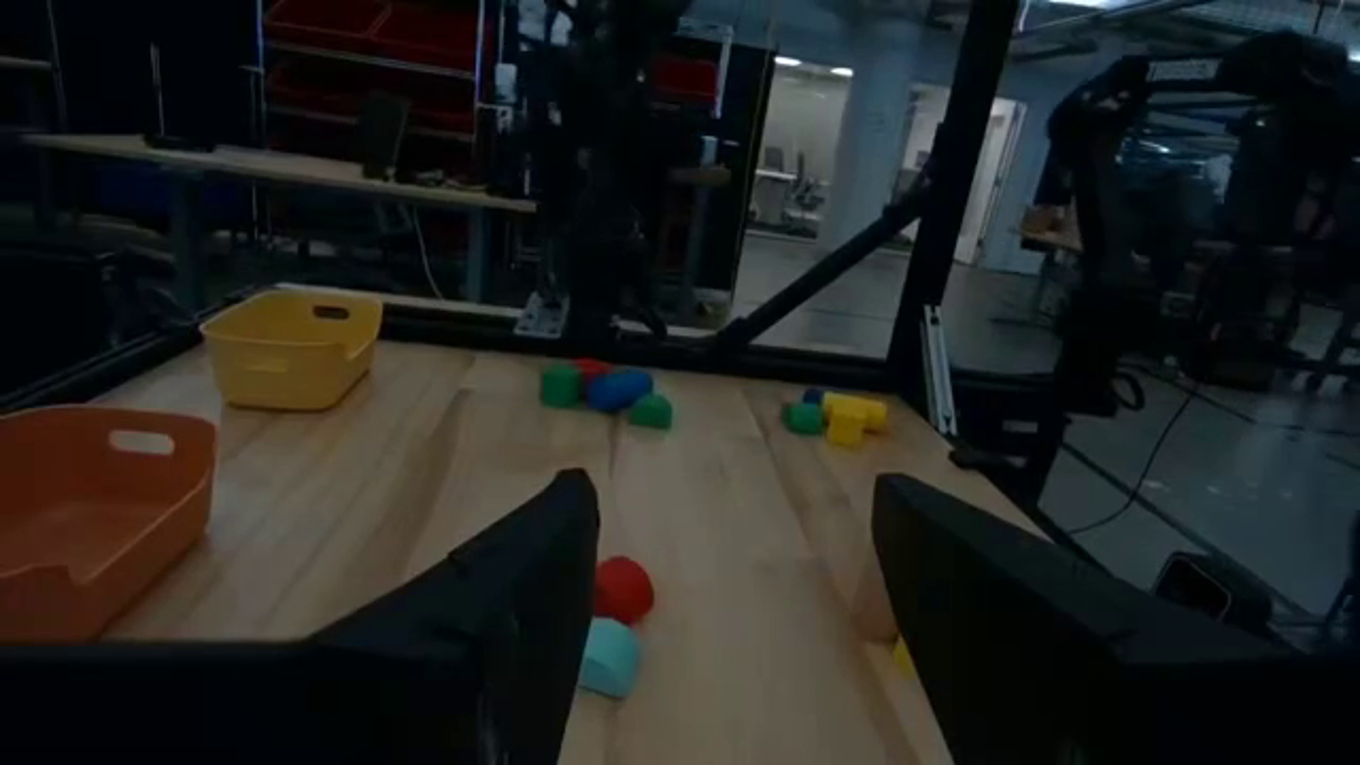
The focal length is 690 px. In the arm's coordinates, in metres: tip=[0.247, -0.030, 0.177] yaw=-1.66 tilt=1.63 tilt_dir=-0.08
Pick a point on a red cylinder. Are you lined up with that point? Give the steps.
Red cylinder: at (625, 598)
Where the gripper would land if it went straight down: below the picture
Error right in the picture ≈ -0.018 m
Error up in the picture ≈ 0.216 m
Picture right, in the arm's axes = (cos(yaw), sin(yaw)) = (cos(-1.66), sin(-1.66)) = (-0.089, -0.996)
Picture up, in the arm's axes = (-sin(yaw), cos(yaw)) = (0.996, -0.089)
Move = error right × picture right + error up × picture up = -0.018 × (-0.089, -0.996) + 0.216 × (0.996, -0.089) = (0.217, -0.001) m
New position = tip + move = (0.247, -0.030) + (0.217, -0.001) = (0.464, -0.031) m
Distance to move = √(0.217² + (-0.001)²) = 0.217 m
Lined up (within 0.02 m)? 0.217 ≥ 0.02, so no
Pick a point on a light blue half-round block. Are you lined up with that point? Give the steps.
Light blue half-round block: at (610, 640)
Where the gripper would land if it went straight down: below the picture
Error right in the picture ≈ -0.022 m
Error up in the picture ≈ 0.178 m
Picture right, in the arm's axes = (cos(yaw), sin(yaw)) = (cos(-1.66), sin(-1.66)) = (-0.089, -0.996)
Picture up, in the arm's axes = (-sin(yaw), cos(yaw)) = (0.996, -0.089)
Move = error right × picture right + error up × picture up = -0.022 × (-0.089, -0.996) + 0.178 × (0.996, -0.089) = (0.179, 0.006) m
New position = tip + move = (0.247, -0.030) + (0.179, 0.006) = (0.426, -0.024) m
Distance to move = √(0.179² + 0.006²) = 0.179 m
Lined up (within 0.02 m)? 0.179 ≥ 0.02, so no
